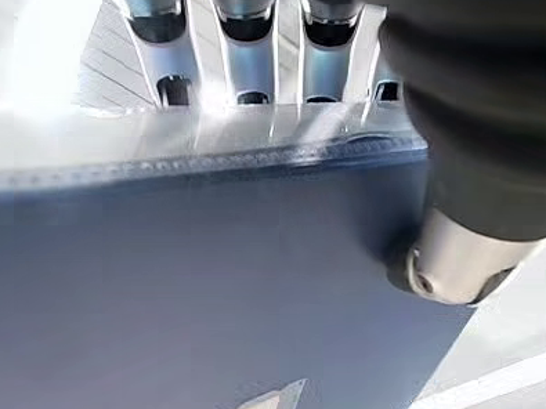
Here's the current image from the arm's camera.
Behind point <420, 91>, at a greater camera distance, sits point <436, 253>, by 2.6 cm.
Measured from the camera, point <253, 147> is 8.1 cm away.
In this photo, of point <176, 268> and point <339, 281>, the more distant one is point <339, 281>.
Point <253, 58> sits 15.1 cm from the camera.
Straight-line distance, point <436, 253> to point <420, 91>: 4.2 cm.
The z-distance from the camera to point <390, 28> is 6.8 cm.
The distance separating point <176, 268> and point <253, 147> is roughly 2.6 cm.
